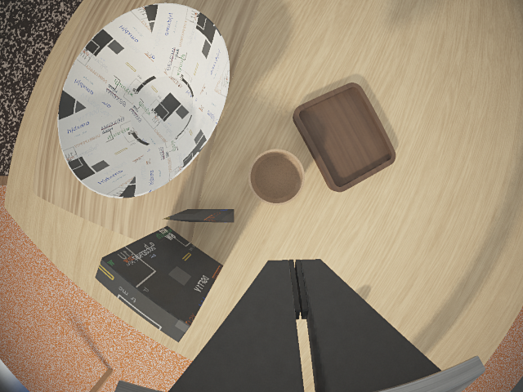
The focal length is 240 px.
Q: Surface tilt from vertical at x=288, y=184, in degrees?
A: 90
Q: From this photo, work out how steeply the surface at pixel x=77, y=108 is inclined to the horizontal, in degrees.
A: 55
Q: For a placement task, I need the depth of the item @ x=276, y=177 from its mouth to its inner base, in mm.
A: 37
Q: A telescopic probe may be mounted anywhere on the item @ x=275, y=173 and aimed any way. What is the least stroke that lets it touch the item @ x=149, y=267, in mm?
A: 99
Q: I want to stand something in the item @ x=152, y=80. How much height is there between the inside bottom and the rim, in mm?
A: 81
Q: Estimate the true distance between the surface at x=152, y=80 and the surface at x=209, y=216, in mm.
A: 203
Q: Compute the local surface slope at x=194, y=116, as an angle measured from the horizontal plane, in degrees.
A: 50
